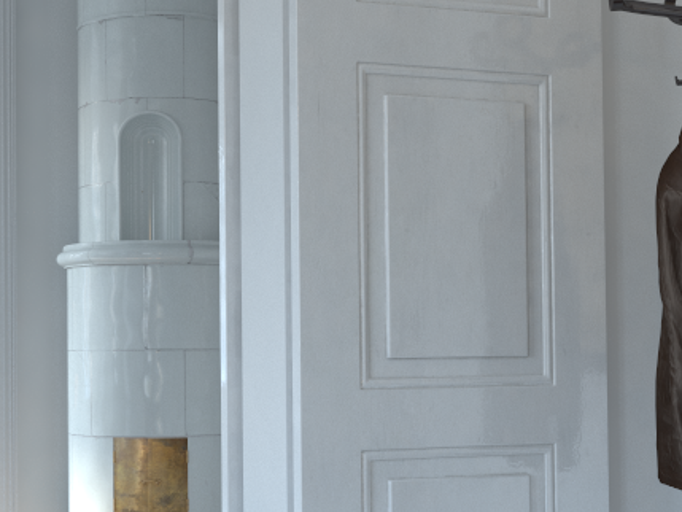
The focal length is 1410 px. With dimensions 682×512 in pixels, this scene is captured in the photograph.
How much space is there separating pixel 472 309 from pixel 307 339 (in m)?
0.35

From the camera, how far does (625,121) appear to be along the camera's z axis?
301 centimetres

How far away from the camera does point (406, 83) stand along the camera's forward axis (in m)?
2.69

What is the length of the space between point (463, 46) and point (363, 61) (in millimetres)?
218

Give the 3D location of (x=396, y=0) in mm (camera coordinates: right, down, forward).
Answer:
(101, -477, 2688)

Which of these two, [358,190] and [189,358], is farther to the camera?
[189,358]

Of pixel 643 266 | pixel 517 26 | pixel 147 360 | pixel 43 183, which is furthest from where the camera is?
pixel 43 183

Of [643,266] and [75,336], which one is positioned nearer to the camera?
[643,266]

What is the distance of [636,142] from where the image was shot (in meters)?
3.02

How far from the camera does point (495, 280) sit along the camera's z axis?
275 cm

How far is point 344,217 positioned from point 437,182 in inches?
8.2

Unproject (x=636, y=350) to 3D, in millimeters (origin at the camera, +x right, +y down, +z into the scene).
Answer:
(606, 197, 2988)

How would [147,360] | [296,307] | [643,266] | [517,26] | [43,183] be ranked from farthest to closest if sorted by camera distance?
[43,183]
[147,360]
[643,266]
[517,26]
[296,307]

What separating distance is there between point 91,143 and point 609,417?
9.32ft

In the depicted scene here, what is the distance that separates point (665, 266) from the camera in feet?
8.38

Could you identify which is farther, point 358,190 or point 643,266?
point 643,266

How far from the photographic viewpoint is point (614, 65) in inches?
118

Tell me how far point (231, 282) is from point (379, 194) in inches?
16.3

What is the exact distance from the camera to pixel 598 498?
9.25 feet

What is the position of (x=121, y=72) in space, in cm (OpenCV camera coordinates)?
(-81, -68, 519)

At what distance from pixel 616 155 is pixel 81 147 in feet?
9.20

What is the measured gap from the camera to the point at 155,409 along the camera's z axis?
5038mm

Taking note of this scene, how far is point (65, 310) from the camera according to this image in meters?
5.53
